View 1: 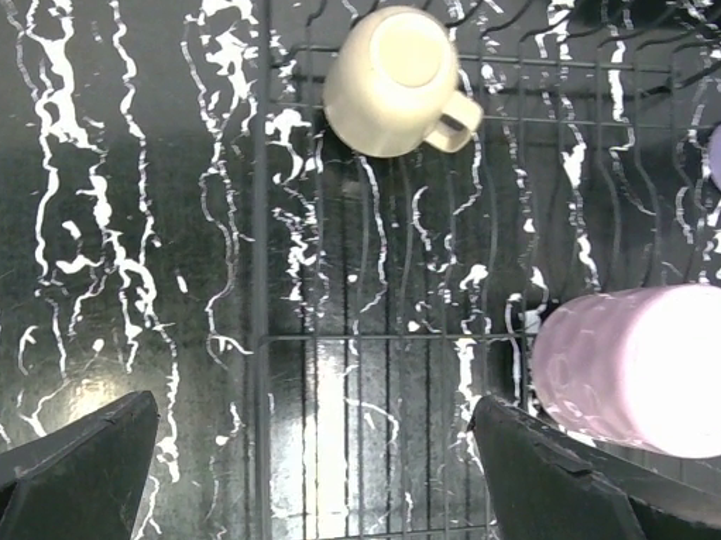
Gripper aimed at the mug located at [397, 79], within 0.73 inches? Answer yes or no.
no

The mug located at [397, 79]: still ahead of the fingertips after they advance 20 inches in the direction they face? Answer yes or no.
no

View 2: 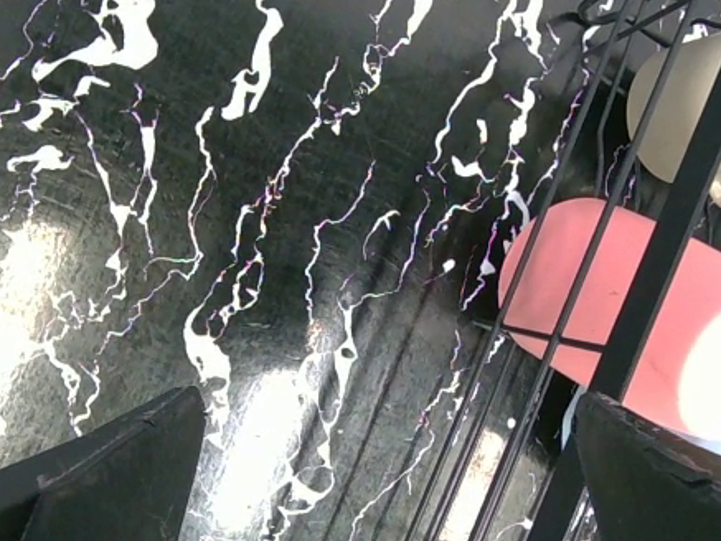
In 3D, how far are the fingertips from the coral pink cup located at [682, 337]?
4.2 inches

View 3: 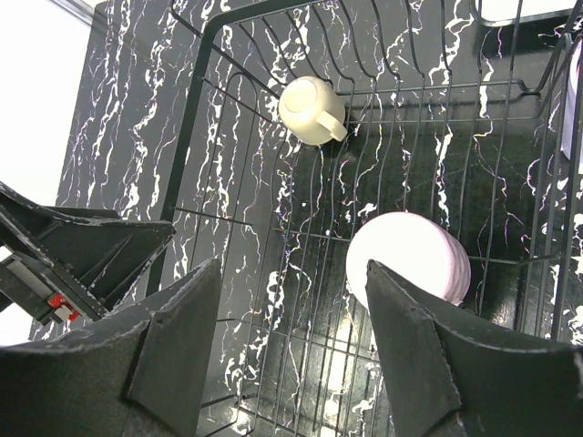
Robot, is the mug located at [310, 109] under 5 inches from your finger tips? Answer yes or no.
no

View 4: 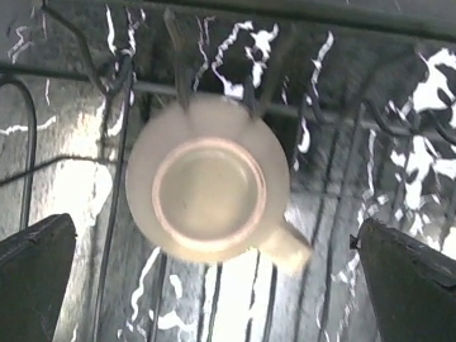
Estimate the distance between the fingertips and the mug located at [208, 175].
1.1 inches

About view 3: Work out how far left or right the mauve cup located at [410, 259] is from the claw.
3.4 inches right

